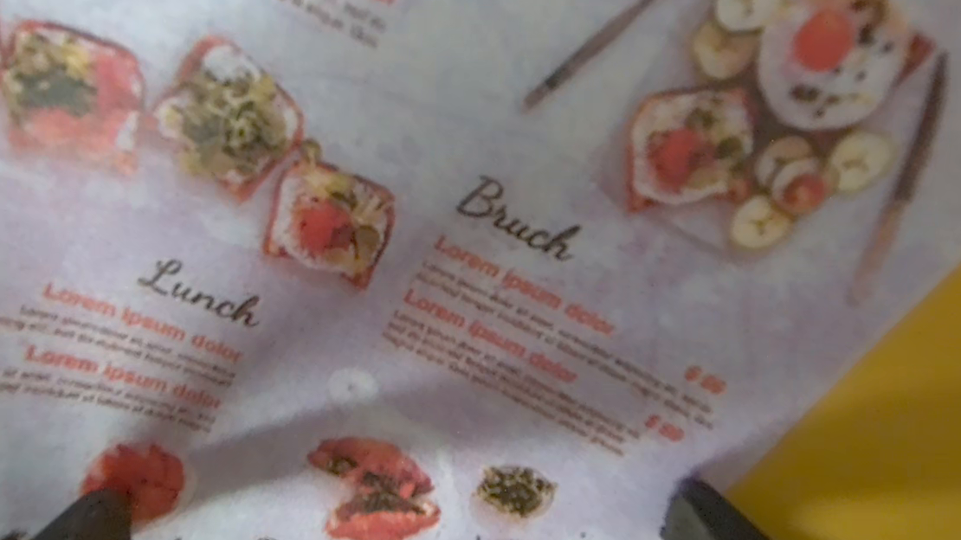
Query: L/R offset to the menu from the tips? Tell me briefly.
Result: The lateral move that lines the hand up with the menu is 21 mm left.
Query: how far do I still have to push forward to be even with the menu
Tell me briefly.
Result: The along-axis distance from the fingertips to the menu works out to 13 mm.
